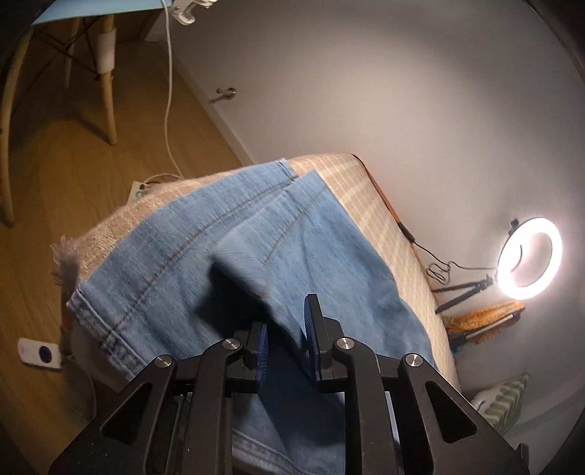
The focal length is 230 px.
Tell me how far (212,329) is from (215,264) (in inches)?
1.29

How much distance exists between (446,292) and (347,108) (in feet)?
1.92

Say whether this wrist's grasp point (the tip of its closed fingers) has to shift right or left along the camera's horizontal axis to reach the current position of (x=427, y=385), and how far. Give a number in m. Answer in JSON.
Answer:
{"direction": "right", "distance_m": 0.044}

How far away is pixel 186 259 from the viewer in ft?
0.34

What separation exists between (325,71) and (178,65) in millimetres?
650

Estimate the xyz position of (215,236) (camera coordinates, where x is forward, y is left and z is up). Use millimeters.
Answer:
(125, 42, 4)

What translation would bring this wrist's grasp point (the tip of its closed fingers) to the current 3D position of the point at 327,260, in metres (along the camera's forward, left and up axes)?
(0.062, -0.032, 0.020)

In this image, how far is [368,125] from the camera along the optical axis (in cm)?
51.1

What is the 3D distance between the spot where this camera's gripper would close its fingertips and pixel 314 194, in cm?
13.8

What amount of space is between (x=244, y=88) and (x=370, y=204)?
56.0cm

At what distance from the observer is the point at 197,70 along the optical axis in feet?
2.08

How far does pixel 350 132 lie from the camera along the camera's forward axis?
21.27 inches

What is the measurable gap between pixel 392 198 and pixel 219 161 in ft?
1.70

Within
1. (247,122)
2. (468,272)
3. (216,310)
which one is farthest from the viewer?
(247,122)

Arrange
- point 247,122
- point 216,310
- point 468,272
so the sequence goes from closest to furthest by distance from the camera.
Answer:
point 216,310, point 468,272, point 247,122

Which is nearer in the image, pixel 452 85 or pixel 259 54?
pixel 452 85

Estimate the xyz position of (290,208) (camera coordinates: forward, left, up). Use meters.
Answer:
(0.189, -0.001, 0.029)

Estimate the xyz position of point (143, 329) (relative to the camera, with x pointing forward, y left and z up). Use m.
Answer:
(0.075, 0.061, -0.036)

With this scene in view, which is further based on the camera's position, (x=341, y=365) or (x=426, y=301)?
(x=426, y=301)

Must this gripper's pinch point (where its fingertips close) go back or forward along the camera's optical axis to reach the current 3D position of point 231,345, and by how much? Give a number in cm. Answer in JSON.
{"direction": "back", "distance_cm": 5.4}

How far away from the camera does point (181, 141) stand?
1.859 ft

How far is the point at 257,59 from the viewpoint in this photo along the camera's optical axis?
54.1cm

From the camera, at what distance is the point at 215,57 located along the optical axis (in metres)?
0.59

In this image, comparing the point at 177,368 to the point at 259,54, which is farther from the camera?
the point at 259,54

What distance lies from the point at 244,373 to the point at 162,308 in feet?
0.15

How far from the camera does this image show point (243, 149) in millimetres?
701

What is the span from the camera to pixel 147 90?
0.52 metres
